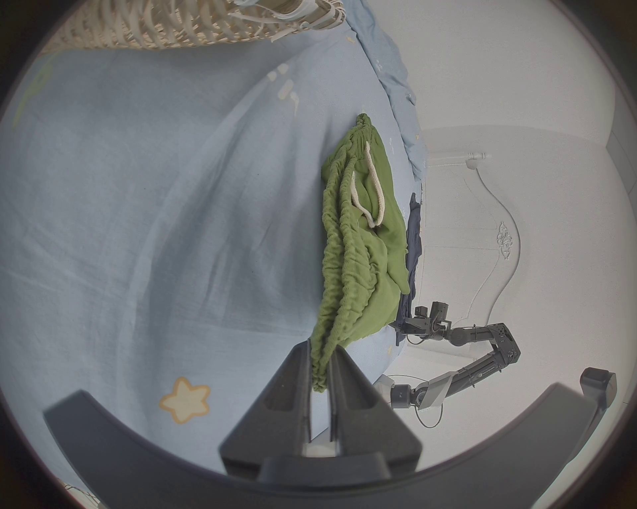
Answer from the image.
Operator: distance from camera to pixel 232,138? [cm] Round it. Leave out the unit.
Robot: 9
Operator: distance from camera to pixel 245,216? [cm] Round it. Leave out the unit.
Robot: 11
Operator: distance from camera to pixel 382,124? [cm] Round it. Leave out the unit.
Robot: 36
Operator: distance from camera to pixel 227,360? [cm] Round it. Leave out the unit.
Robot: 10
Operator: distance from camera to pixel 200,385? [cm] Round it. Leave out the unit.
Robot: 8
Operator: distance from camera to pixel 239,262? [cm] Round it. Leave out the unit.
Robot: 11
